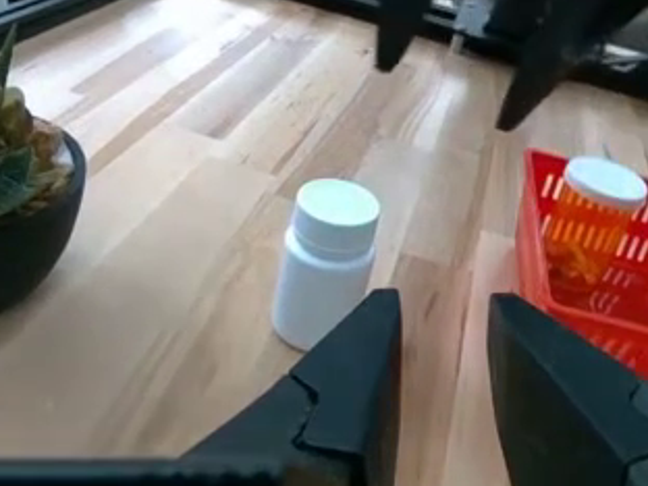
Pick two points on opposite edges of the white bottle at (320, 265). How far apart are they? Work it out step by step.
Real span ≈ 3.6 cm
Edge pixels: (283, 259), (369, 273)
Span in pixels = √((369 − 283)² + (273 − 259)²) = 87 px
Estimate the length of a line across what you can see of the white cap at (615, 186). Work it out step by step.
Real span ≈ 4.3 cm
Edge pixels: (568, 168), (645, 198)
Span in pixels = √((645 − 568)² + (198 − 168)²) = 83 px
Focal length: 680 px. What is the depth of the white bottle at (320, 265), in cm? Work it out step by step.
Depth = focal length × real span / span in pixels = 680 × 3.6 / 87 = 28.1 cm
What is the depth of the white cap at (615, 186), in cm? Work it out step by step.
Depth = focal length × real span / span in pixels = 680 × 4.3 / 83 = 35.2 cm
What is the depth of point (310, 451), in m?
0.06
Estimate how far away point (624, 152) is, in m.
0.58
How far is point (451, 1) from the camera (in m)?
0.77
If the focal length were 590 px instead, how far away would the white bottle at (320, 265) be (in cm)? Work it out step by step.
Depth = focal length × real span / span in pixels = 590 × 3.6 / 87 = 24.4 cm
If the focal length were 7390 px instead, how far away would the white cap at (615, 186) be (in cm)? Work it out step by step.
Depth = focal length × real span / span in pixels = 7390 × 4.3 / 83 = 382.9 cm
